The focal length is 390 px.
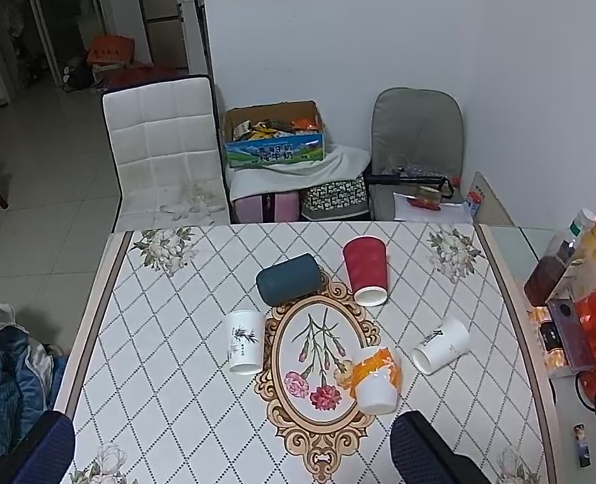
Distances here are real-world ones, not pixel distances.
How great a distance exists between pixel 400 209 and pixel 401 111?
0.39 m

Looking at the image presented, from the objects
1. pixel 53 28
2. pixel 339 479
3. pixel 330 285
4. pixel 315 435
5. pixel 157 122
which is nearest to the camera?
pixel 339 479

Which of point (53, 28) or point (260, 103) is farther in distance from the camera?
point (53, 28)

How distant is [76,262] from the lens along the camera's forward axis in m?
1.73

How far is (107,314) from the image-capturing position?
658 mm

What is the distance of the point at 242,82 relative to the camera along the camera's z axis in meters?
1.35

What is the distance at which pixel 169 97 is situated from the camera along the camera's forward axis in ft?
4.04

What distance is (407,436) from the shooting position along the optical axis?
0.342 feet

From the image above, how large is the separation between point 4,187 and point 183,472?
9.137 feet

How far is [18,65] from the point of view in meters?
3.62

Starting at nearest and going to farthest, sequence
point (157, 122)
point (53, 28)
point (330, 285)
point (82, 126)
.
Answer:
point (330, 285) < point (157, 122) < point (82, 126) < point (53, 28)

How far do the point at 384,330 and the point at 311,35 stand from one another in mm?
1068

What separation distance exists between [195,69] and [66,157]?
117.1 centimetres

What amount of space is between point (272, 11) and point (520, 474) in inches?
55.90

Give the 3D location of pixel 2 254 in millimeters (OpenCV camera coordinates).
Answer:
(-1680, 15, 1756)

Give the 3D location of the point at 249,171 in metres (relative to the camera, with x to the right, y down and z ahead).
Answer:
(-0.167, -0.256, 1.364)

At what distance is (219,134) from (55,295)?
110.2cm

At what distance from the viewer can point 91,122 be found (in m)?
2.91

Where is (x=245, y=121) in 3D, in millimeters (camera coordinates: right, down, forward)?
(-186, -468, 1431)

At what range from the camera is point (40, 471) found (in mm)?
69

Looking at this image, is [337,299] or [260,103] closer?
[337,299]

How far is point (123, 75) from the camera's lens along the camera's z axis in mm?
3362

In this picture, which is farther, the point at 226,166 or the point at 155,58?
the point at 155,58
